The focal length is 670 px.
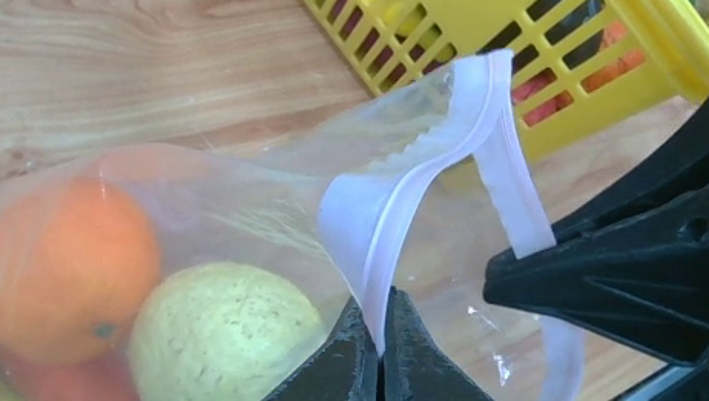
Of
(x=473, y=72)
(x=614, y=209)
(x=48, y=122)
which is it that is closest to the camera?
(x=473, y=72)

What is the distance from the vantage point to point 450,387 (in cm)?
9.0

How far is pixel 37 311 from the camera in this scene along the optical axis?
0.804ft

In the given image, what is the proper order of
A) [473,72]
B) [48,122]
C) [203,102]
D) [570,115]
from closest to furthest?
[473,72] → [570,115] → [48,122] → [203,102]

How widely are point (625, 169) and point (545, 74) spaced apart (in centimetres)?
25.7

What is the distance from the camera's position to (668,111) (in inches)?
24.68

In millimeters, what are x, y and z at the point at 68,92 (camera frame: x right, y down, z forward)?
(-170, -64, 404)

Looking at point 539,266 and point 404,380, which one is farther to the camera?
point 539,266

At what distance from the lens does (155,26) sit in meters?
0.443

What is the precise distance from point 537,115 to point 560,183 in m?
0.174

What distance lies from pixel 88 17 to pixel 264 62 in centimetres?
11.3

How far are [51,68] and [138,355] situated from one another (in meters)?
0.239

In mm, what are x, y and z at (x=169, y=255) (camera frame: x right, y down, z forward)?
(-73, 22, 267)

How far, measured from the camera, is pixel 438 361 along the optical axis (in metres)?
0.101

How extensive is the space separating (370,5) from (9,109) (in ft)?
0.727

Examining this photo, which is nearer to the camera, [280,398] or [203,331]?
[280,398]

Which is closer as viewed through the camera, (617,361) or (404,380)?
(404,380)

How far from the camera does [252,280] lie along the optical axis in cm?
24.6

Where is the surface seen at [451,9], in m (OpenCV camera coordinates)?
(0.055, -0.106, 0.371)

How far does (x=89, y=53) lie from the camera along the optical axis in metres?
0.419

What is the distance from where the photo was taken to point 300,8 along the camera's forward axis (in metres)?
0.495

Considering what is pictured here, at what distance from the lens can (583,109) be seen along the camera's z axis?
0.340 meters
